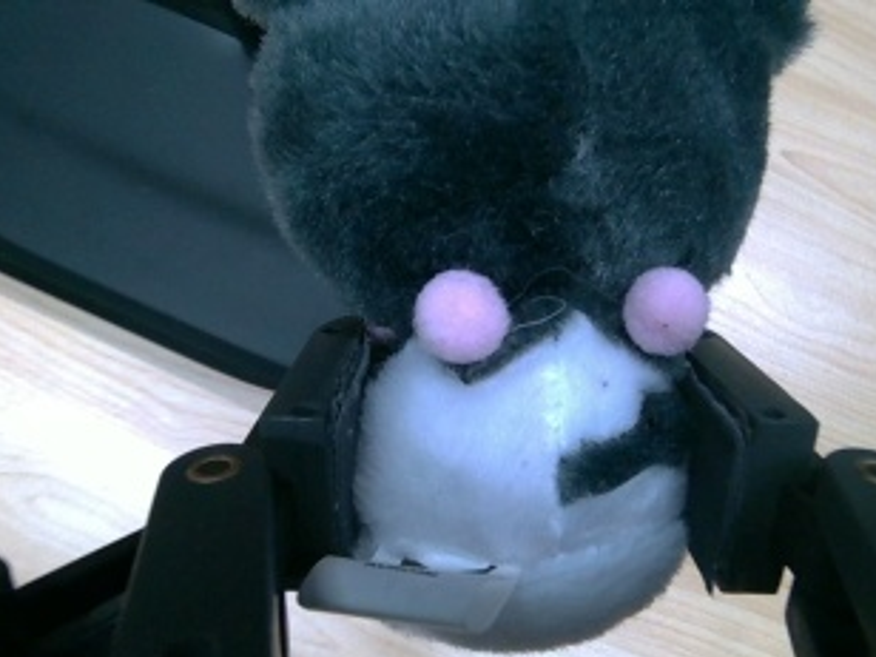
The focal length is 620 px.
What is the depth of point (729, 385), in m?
0.081
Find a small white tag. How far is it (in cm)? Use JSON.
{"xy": [453, 601], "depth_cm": 7.3}
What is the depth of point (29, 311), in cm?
28.6
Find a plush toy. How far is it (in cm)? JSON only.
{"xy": [513, 143], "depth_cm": 7.2}
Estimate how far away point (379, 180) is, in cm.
7.4
